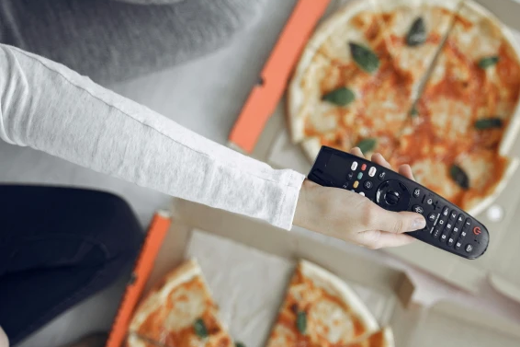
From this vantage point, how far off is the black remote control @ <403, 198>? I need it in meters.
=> About 0.695 m
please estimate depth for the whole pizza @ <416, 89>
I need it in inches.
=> About 36.3 in
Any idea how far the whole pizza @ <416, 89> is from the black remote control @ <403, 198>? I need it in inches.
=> About 10.7 in
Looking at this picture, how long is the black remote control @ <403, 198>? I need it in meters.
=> About 0.186 m
